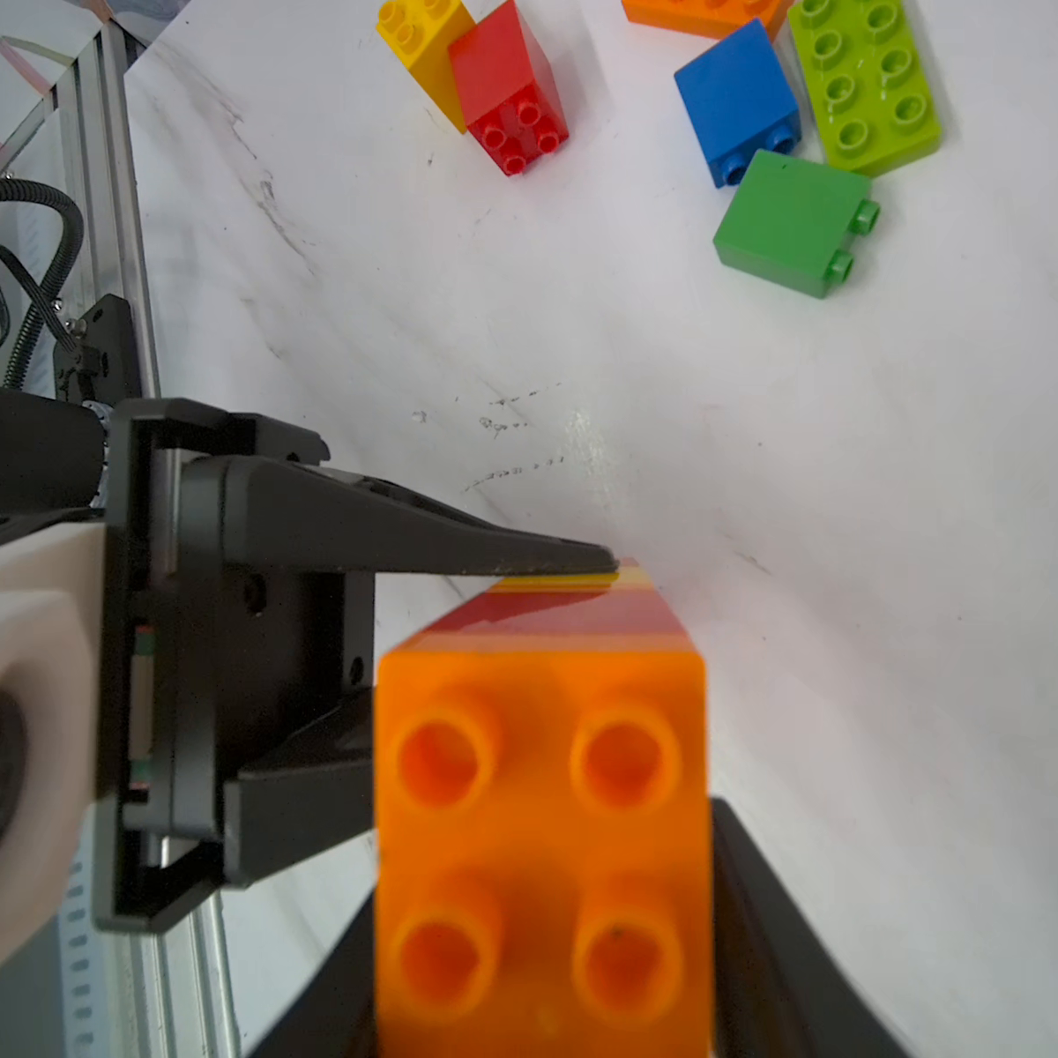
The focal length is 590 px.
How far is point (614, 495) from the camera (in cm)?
21.7
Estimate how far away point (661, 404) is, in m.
0.213
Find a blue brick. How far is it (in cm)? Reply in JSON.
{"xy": [741, 108], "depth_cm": 19.6}
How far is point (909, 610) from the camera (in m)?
0.174
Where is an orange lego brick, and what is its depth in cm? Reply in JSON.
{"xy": [541, 773], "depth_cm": 5.9}
